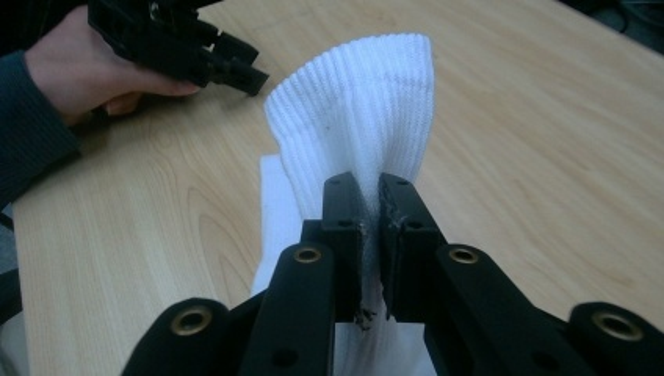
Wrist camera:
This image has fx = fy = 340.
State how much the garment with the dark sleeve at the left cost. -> I can't tell what the garment cost from a photo.
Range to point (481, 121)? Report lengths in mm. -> ~308mm
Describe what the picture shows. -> Two black gripper jaws hold a white ribbed sock over a light wood-grain tabletop, while a hand at the upper left holds another black device.
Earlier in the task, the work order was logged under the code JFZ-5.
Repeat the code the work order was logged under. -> The work order was logged under JFZ-5.
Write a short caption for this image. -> A black gripper pinches a ribbed white sock above a wooden table.
